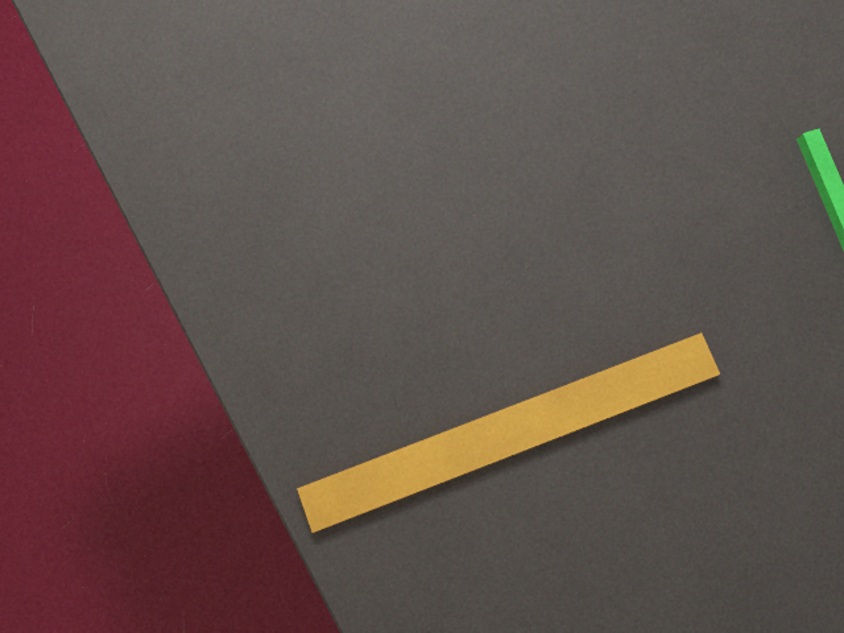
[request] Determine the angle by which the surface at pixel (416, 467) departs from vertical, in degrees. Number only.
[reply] 90
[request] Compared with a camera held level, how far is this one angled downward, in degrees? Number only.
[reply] 79
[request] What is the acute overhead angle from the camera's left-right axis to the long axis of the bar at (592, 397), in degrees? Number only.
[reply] 21
